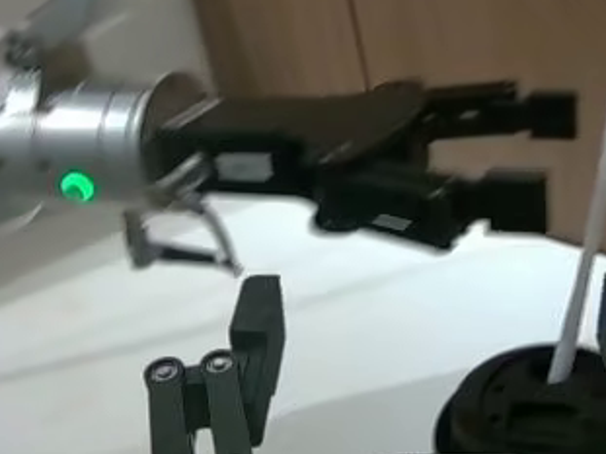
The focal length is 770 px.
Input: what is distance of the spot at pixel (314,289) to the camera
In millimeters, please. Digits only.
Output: 599
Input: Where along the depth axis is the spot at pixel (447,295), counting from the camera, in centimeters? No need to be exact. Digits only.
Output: 55
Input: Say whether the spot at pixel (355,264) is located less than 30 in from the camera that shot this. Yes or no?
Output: yes
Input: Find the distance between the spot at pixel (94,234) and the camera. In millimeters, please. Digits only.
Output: 784
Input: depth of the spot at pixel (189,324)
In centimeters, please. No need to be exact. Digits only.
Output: 60
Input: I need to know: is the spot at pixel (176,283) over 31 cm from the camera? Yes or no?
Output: yes
